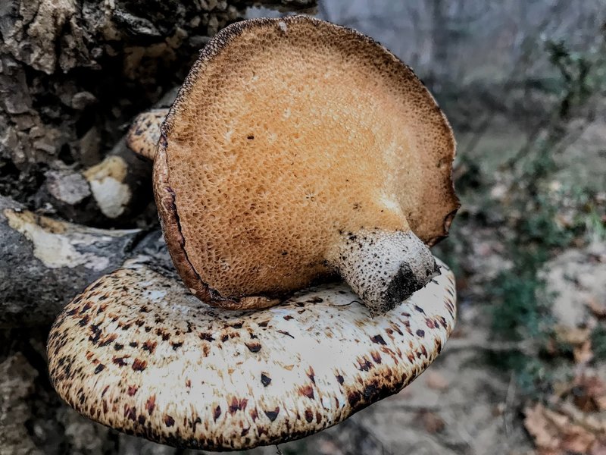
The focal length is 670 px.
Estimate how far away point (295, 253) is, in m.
0.285
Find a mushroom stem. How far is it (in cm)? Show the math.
Location: (383, 266)
Edge pixels: (326, 258), (438, 274)
Apparent span = √((438 − 326)² + (274 − 258)²) = 113 px
Physical span ≈ 4.7 cm
Distance from the camera = focal length × physical span / apparent span = 670 × 4.7 / 113 = 27.9 cm
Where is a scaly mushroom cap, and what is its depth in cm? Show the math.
Location: (235, 358)
Edge pixels: (51, 367), (438, 352)
Apparent span = √((438 − 51)² + (367 − 352)²) = 387 px
Physical span ≈ 15.1 cm
Distance from the camera = focal length × physical span / apparent span = 670 × 15.1 / 387 = 26.1 cm
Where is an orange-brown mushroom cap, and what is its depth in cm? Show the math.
Location: (297, 159)
Edge pixels: (163, 223), (431, 98)
Apparent span = √((431 − 163)² + (223 − 98)²) = 296 px
Physical span ≈ 12.2 cm
Distance from the camera = focal length × physical span / apparent span = 670 × 12.2 / 296 = 27.6 cm
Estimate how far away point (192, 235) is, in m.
0.263
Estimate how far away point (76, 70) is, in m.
0.353
